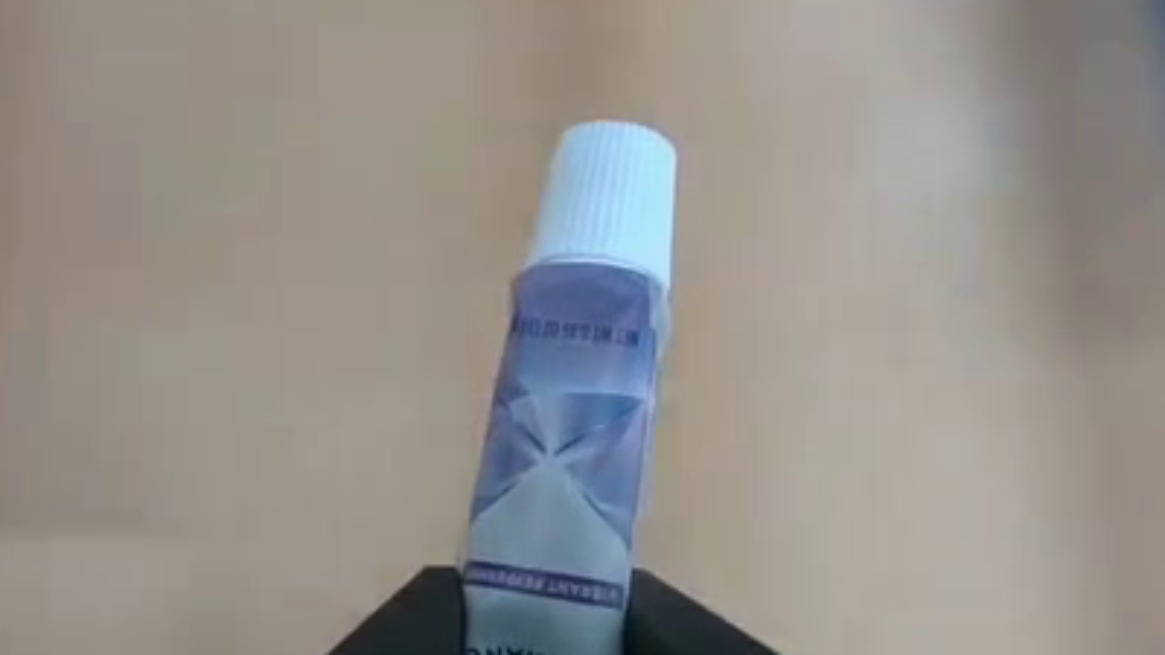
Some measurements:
**I want to know how far the white cap @ (601, 193) is from the camera. Report lengths in cm. Roughly is fine.**
11 centimetres.

**distance camera the small white toothpaste tube @ (557, 438)
Report lengths in cm. Roughly is fine.**
10 centimetres.

**Please check if the white cap @ (601, 193)'s width goes beyond 2.9 centimetres. Yes or no?**
No.

